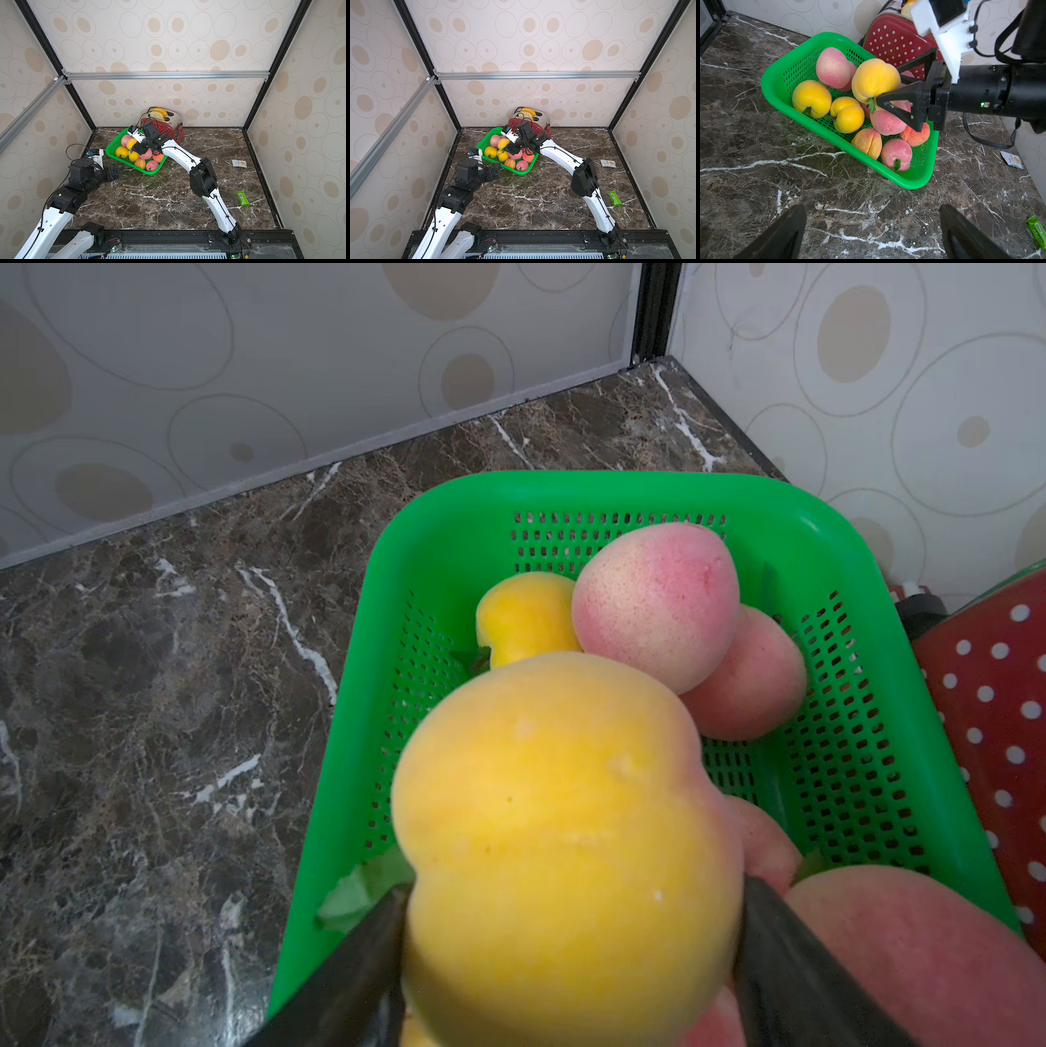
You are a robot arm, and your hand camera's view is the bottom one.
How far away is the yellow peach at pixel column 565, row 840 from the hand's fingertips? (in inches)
The fingertips are 1.2 in from the yellow peach at pixel column 565, row 840.
